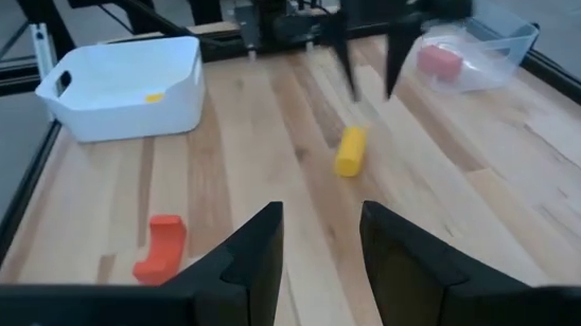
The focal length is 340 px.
Of the surface at x=426, y=293 and the red block at pixel x=440, y=59, the shallower in depth is the surface at x=426, y=293.
Of the surface at x=5, y=273 and the surface at x=512, y=126, the shallower in depth is the surface at x=5, y=273.
Of the surface at x=307, y=142 and the surface at x=103, y=79, the shallower in depth is the surface at x=307, y=142.
